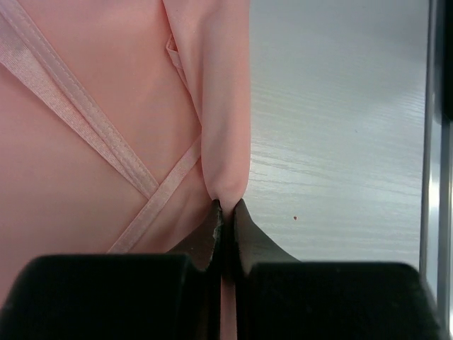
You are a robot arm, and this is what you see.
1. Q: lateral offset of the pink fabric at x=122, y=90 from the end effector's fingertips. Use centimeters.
That's 5.6 cm to the left.
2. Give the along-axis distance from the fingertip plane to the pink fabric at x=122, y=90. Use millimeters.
About 46 mm.
